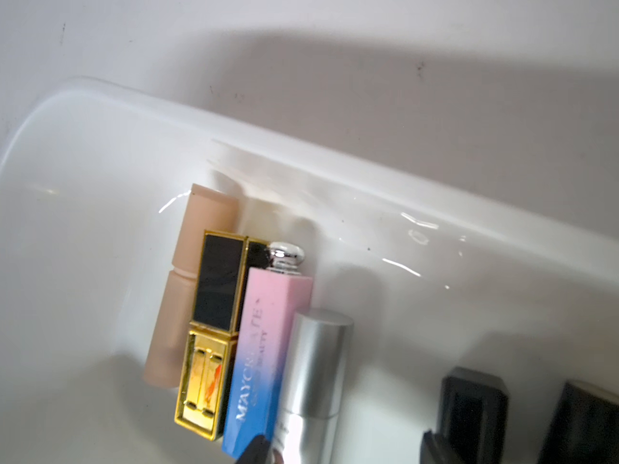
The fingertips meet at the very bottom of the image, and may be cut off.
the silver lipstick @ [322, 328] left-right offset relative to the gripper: 0.8 cm to the left
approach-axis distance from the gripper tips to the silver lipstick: 3.1 cm
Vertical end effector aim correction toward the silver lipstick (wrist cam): up
